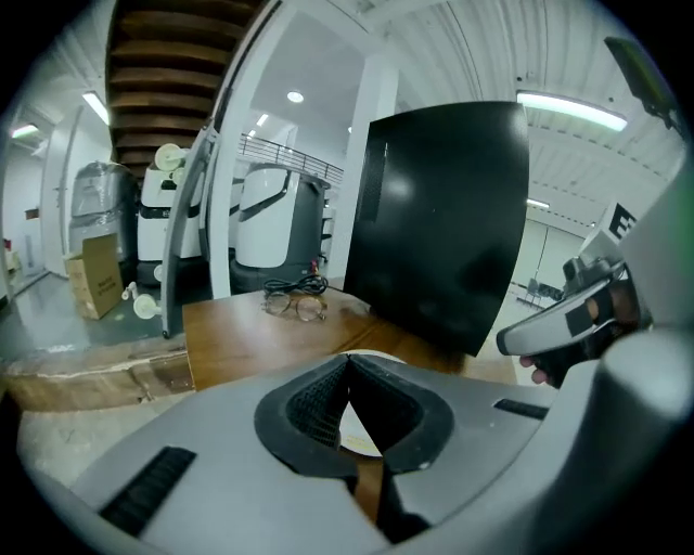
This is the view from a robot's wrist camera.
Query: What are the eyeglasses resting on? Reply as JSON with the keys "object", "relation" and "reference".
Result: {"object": "eyeglasses", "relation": "on", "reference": "brown wooden tabletop"}
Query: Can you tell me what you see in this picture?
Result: My gripper is in front of a wooden surface holding a pair of glasses, a coiled black cable and a large black rectangular object, with white and grey wheeled machines, a cardboard box and a wooden staircase in the background.
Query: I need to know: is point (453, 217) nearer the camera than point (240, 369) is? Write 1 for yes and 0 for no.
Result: 0
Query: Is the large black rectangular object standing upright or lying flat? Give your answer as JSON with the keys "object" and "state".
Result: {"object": "large black rectangular object", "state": "upright"}
